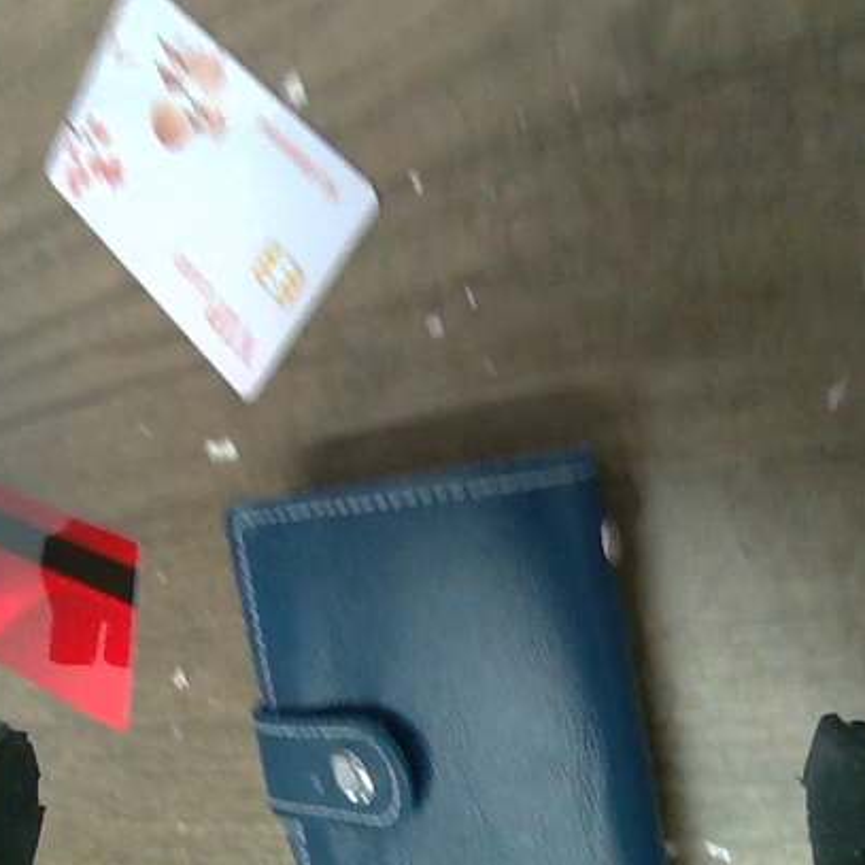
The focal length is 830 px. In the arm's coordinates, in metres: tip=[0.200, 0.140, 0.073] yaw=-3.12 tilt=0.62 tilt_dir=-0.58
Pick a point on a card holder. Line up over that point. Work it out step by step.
Card holder: pixel (458, 766)
Where the gripper would land: (562, 663)
Error right in the image ≈ -0.018 m
Error up in the image ≈ -0.022 m
Image right, in the arm's axes = (cos(yaw), sin(yaw)) = (cos(-3.12), sin(-3.12)) = (-1.000, -0.022)
Image up, in the arm's axes = (-sin(yaw), cos(yaw)) = (0.022, -1.000)
Move = error right × image right + error up × image up = -0.018 × (-1.000, -0.022) + (-0.022) × (0.022, -1.000) = (0.018, 0.022) m
New position = tip + move = (0.200, 0.140) + (0.018, 0.022) = (0.218, 0.162) m
Distance to move = √(0.018² + 0.022²) = 0.028 m
Already lined up (within 0.02 m)? 0.028 ≥ 0.02, so no
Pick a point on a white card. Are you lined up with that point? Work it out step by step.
White card: pixel (230, 209)
Where the gripper would land: (562, 663)
Error right in the image ≈ -0.083 m
Error up in the image ≈ 0.083 m
Image right, in the arm's axes = (cos(yaw), sin(yaw)) = (cos(-3.12), sin(-3.12)) = (-1.000, -0.022)
Image up, in the arm's axes = (-sin(yaw), cos(yaw)) = (0.022, -1.000)
Move = error right × image right + error up × image up = -0.083 × (-1.000, -0.022) + 0.083 × (0.022, -1.000) = (0.085, -0.081) m
New position = tip + move = (0.200, 0.140) + (0.085, -0.081) = (0.285, 0.059) m
Distance to move = √(0.085² + (-0.081)²) = 0.117 m
Lined up (within 0.02 m)? 0.117 ≥ 0.02, so no
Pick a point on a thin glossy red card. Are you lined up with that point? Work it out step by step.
Thin glossy red card: pixel (37, 581)
Where the gripper would land: (562, 663)
Error right in the image ≈ -0.159 m
Error up in the image ≈ -0.010 m (as if seen from straight overhead; perspective puts the point's pixel above the landing spot)
Image right, in the arm's axes = (cos(yaw), sin(yaw)) = (cos(-3.12), sin(-3.12)) = (-1.000, -0.022)
Image up, in the arm's axes = (-sin(yaw), cos(yaw)) = (0.022, -1.000)
Move = error right × image right + error up × image up = -0.159 × (-1.000, -0.022) + (-0.010) × (0.022, -1.000) = (0.159, 0.013) m
New position = tip + move = (0.200, 0.140) + (0.159, 0.013) = (0.359, 0.153) m
Distance to move = √(0.159² + 0.013²) = 0.160 m
Lined up (within 0.02 m)? 0.160 ≥ 0.02, so no
